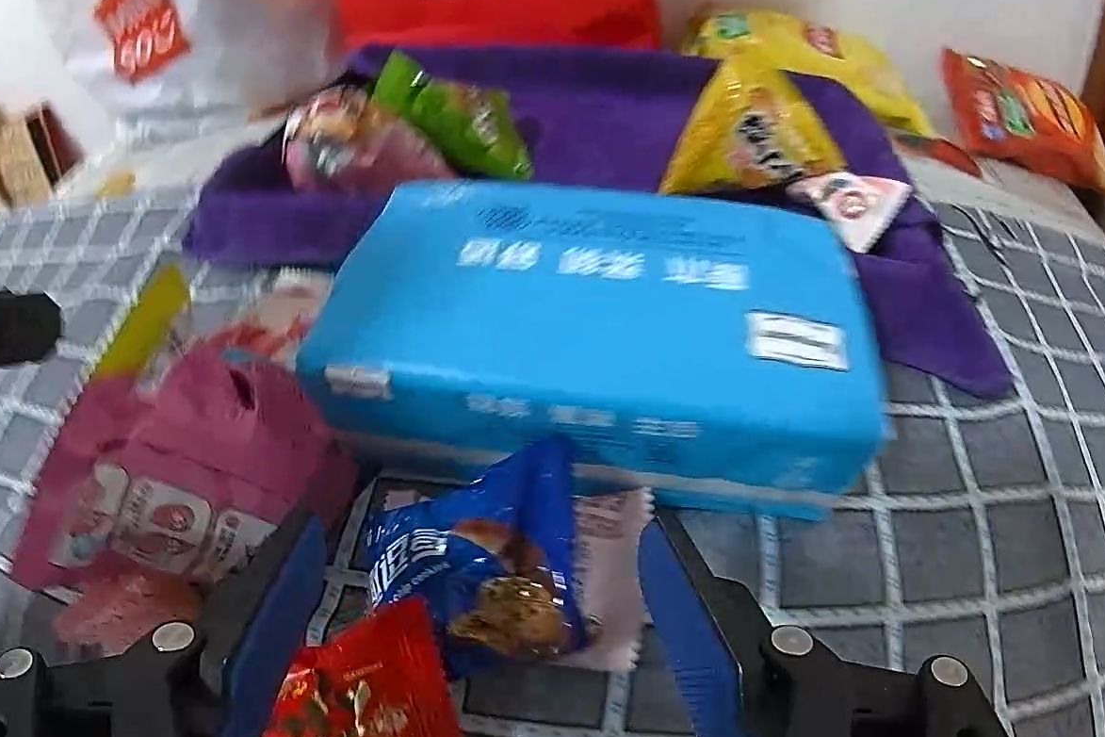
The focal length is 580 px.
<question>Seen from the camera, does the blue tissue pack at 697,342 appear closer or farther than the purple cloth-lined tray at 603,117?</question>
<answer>Closer</answer>
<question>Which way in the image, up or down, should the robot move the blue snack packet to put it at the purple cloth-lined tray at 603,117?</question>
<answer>Up</answer>
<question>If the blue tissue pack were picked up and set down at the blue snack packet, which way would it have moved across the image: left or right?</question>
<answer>Left</answer>
